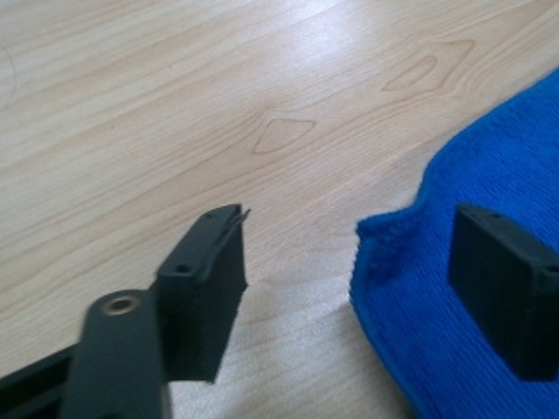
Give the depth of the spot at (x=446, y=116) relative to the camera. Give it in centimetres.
16.6 centimetres
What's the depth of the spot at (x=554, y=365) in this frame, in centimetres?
6.7 centimetres
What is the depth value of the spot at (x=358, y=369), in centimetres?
12.0 centimetres
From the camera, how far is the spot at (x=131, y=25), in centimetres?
20.8 centimetres
